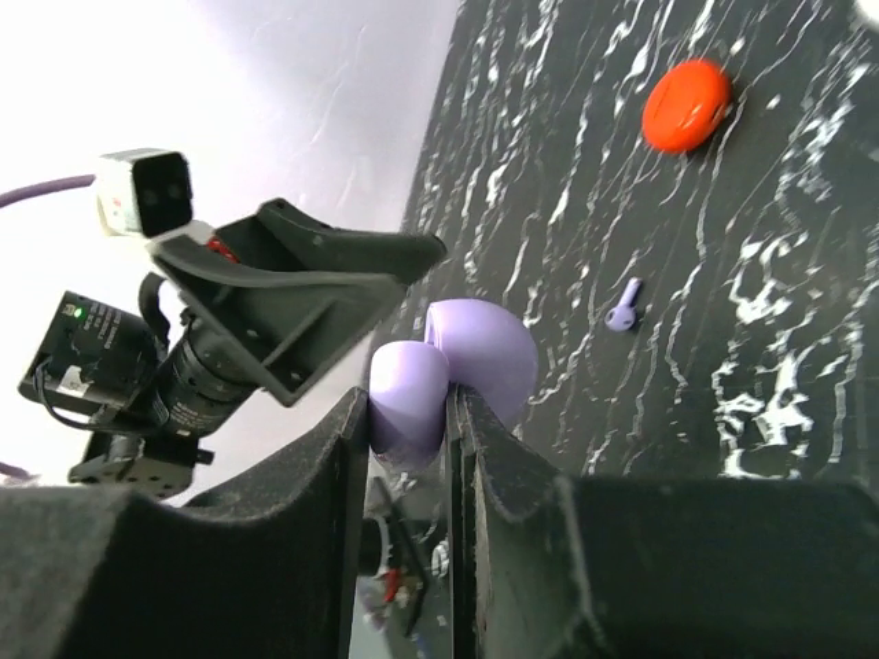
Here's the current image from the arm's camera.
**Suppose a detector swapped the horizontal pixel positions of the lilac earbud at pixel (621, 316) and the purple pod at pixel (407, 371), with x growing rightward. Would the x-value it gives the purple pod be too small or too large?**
Too large.

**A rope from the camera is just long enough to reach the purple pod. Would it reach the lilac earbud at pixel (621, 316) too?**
No.

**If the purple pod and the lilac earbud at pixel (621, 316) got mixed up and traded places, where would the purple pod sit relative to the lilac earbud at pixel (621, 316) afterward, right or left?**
Right.

